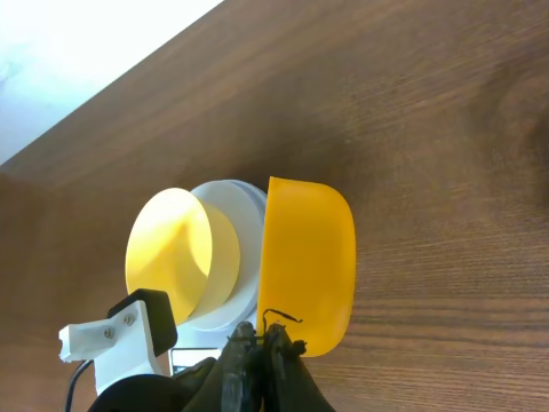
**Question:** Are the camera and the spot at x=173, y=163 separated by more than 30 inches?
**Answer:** No

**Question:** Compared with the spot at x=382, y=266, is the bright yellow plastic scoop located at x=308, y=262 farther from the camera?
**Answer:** No

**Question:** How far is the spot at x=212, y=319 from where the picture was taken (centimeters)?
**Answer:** 33.0 centimeters

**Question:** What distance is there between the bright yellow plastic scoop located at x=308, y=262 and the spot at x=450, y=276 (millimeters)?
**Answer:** 189 millimeters

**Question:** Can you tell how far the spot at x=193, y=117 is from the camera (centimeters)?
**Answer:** 46.7 centimeters

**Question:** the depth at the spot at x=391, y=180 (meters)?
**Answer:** 0.297 meters

